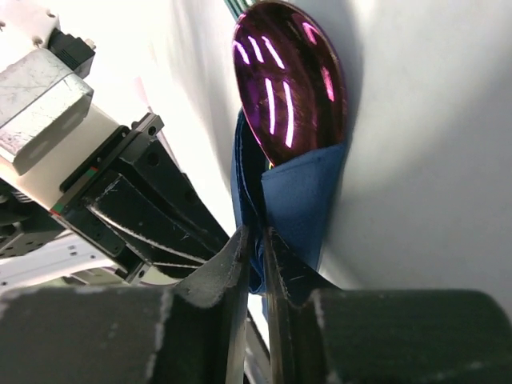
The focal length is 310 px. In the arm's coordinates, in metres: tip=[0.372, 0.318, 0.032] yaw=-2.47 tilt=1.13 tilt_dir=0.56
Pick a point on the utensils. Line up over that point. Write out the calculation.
Utensils: pixel (292, 80)
Where the gripper would land: (258, 229)
Error right in the image ~ 0.009 m
Error up in the image ~ 0.076 m
Image right, in the arm's axes = (cos(yaw), sin(yaw)) = (cos(-2.47), sin(-2.47)) = (-0.783, -0.622)
Image up, in the arm's axes = (-sin(yaw), cos(yaw)) = (0.622, -0.783)
Move = error right * image right + error up * image up = 0.009 * (-0.783, -0.622) + 0.076 * (0.622, -0.783) = (0.040, -0.065) m
Goal = tip + move = (0.372, 0.318) + (0.040, -0.065) = (0.412, 0.253) m
Distance to move = sqrt(0.040**2 + (-0.065)**2) = 0.076 m
Lined up already (within 0.02 m)? 0.076 >= 0.02, so no
